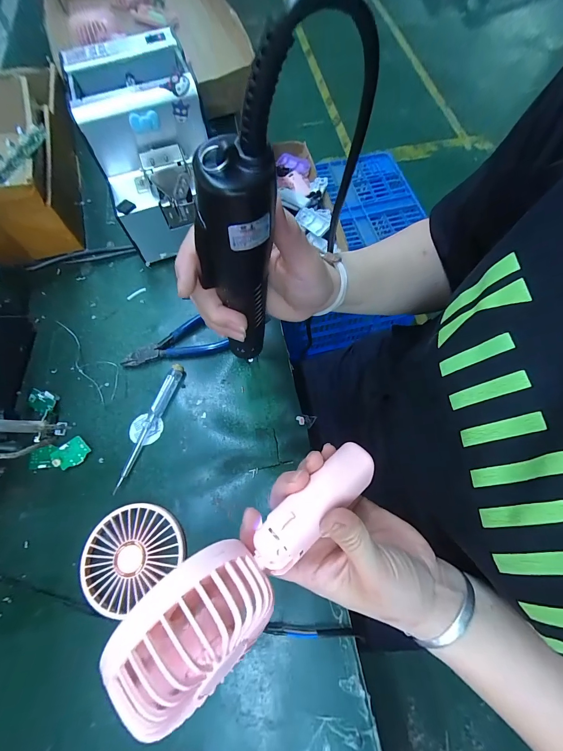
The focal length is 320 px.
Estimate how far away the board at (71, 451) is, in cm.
31.4
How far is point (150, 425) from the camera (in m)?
0.32
